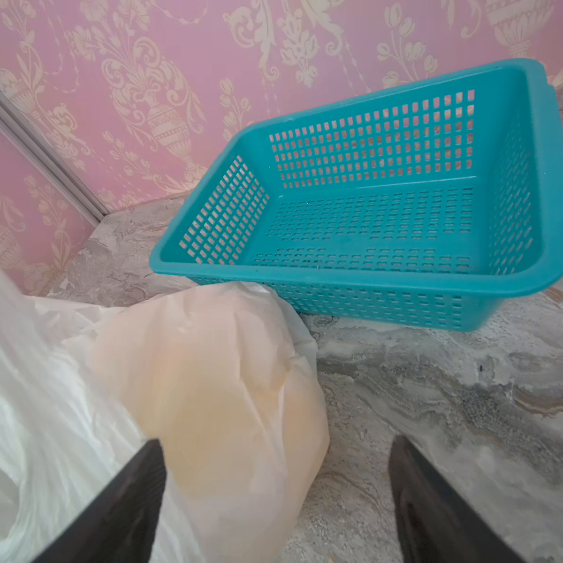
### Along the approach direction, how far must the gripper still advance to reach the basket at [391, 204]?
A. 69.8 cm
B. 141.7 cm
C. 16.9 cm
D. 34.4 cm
D

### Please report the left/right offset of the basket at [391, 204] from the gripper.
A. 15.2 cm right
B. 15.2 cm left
A

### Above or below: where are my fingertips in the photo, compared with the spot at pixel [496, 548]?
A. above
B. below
A

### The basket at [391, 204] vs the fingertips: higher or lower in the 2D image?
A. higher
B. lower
A

